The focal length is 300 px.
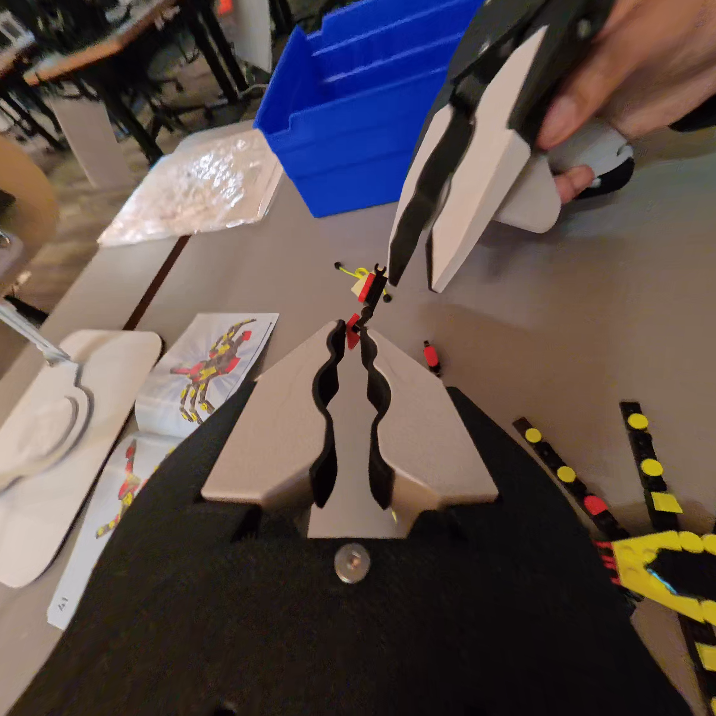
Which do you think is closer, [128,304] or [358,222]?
[358,222]

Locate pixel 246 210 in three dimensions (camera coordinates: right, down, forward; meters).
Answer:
(-0.144, -0.190, 0.387)

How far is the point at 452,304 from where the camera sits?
240 mm

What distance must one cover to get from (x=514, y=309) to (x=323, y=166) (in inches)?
8.41

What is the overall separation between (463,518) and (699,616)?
14.5cm

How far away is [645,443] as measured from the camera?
0.526ft

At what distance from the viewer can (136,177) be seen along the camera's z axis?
2.317 m

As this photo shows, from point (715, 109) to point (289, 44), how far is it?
368 millimetres

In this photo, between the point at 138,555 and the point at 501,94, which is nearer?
the point at 138,555

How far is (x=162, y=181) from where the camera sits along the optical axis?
0.502 meters

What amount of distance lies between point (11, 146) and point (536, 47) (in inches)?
12.76

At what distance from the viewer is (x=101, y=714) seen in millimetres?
36

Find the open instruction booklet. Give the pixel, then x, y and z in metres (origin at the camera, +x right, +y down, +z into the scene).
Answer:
(205, 372), at (-0.132, 0.012, 0.260)

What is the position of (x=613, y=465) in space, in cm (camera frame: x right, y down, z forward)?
(13.9, 5.9, 16.4)

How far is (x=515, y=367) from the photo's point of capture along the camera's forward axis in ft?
0.666

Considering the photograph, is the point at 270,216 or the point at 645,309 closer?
the point at 645,309

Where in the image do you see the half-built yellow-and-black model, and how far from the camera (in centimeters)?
(666, 569), 12.5 centimeters

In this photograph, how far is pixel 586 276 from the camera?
8.59 inches

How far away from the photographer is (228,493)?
0.064m
